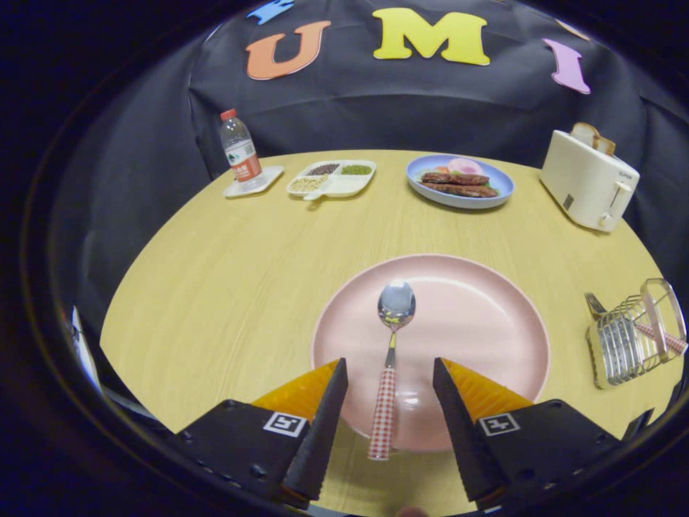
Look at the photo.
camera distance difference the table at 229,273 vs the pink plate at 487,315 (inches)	4.3
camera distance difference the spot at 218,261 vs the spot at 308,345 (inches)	4.5
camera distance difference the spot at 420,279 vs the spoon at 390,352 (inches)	1.9
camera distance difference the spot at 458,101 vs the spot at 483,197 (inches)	6.0
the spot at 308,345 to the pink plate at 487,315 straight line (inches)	6.8
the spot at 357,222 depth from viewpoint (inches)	13.0
